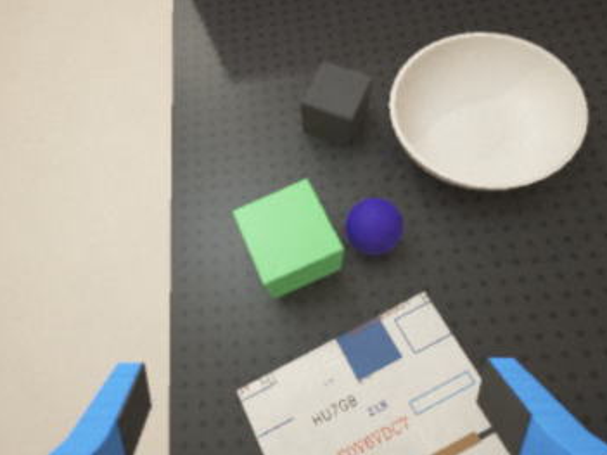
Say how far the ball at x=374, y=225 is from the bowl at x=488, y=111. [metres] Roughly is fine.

About 0.15 metres.

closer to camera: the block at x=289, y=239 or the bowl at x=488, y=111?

The closer one is the block.

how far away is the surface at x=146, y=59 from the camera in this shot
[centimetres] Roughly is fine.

123 centimetres or so.

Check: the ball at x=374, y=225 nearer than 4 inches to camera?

No.

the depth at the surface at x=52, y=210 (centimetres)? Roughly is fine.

106 centimetres from the camera.

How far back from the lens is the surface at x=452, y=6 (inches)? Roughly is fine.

Estimated at 14 inches.

